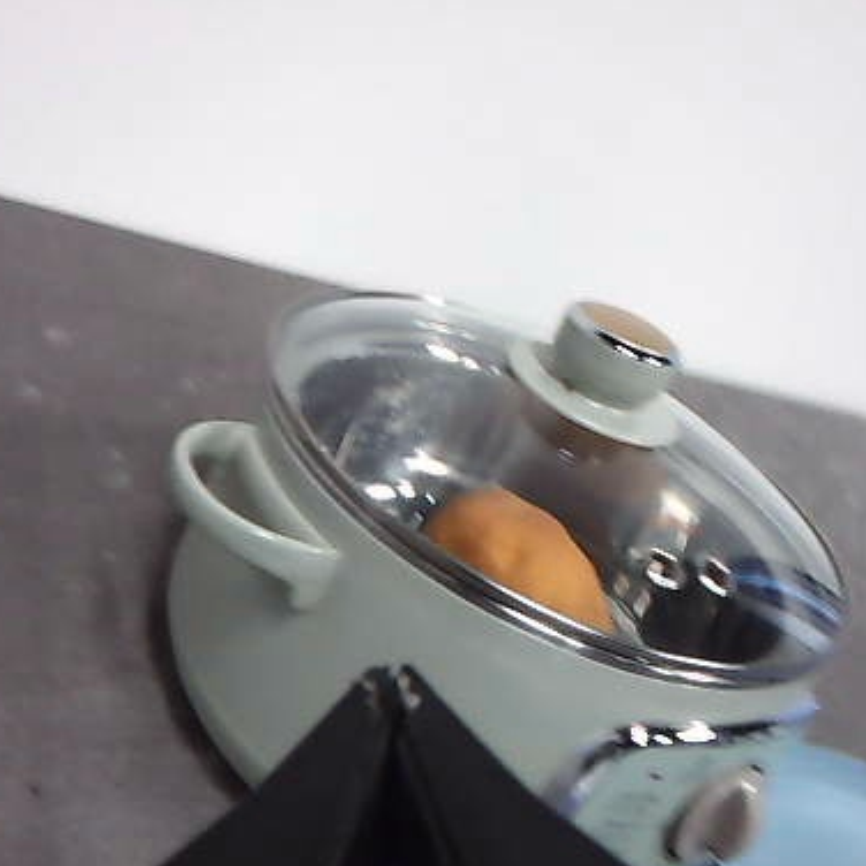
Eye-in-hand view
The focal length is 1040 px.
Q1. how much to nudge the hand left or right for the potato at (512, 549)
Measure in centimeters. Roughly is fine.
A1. 5 cm right

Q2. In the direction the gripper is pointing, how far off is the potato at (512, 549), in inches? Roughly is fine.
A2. 10 in

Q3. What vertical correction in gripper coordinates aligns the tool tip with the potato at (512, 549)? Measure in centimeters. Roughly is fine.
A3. 9 cm down

